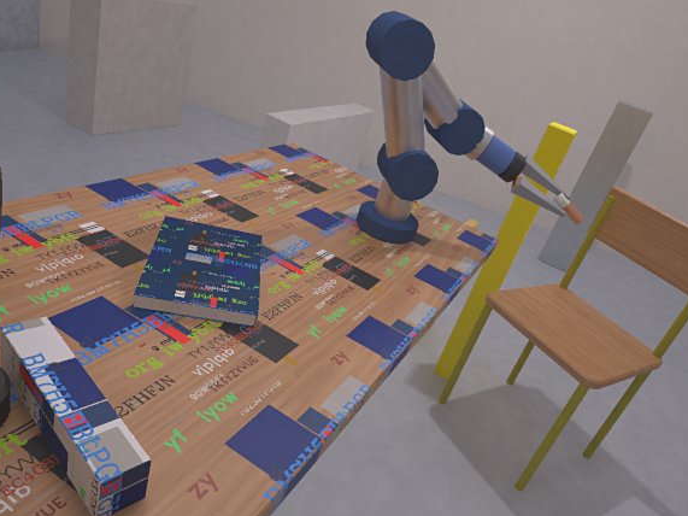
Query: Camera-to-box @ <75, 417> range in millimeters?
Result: 430 millimetres
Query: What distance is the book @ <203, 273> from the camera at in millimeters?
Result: 705 millimetres
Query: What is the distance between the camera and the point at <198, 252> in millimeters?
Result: 745 millimetres
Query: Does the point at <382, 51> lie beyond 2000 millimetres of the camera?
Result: No
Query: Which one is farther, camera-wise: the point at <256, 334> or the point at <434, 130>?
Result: The point at <434, 130>
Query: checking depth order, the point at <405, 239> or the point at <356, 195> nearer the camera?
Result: The point at <405, 239>
